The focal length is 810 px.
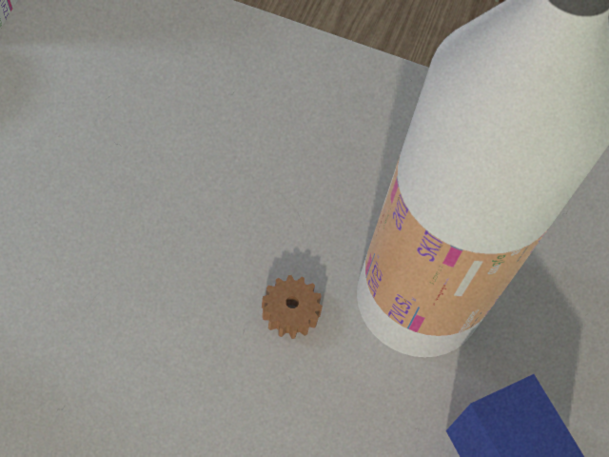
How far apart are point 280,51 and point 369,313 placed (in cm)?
24.6

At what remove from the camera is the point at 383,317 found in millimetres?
525

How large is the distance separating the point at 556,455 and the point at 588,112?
21.9 cm

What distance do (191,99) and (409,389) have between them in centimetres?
27.9

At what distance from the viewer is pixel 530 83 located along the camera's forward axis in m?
0.33

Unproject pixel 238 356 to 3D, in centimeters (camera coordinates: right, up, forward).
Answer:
(-4.4, -8.5, 54.0)

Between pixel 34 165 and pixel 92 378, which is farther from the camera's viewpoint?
pixel 34 165

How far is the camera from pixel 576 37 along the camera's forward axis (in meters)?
0.32

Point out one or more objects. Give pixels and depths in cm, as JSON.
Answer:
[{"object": "gear", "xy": [288, 315], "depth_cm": 54.1}]

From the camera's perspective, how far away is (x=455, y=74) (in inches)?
13.81

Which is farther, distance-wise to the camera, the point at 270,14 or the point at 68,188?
the point at 270,14

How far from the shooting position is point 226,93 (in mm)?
643

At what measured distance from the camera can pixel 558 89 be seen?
1.071ft

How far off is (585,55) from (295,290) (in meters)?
0.28

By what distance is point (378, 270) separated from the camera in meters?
0.50

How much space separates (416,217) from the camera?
1.378 feet

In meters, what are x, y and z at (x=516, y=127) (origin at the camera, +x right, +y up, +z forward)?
(0.088, 0.042, 0.338)
